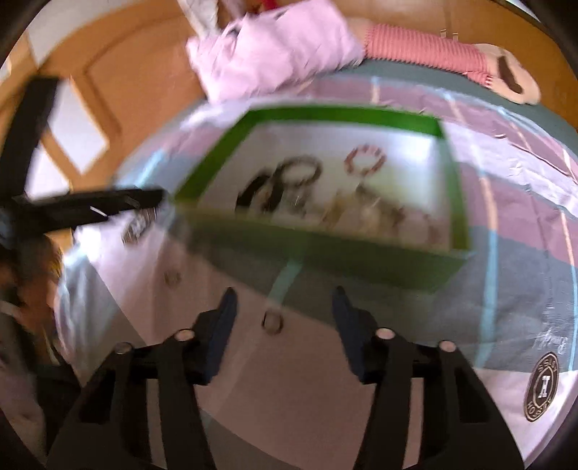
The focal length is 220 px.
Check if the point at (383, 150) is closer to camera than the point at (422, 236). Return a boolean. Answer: False
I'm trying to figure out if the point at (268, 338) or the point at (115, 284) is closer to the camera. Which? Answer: The point at (268, 338) is nearer the lens.
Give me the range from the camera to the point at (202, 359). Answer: The camera is 0.065 meters from the point at (202, 359).
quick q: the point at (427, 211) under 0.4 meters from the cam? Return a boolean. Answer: True
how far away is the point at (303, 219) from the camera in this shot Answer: The camera is 0.249 meters from the point at (303, 219).
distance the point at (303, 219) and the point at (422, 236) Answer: I get 0.133 meters.
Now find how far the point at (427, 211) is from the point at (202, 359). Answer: About 0.253 meters apart.
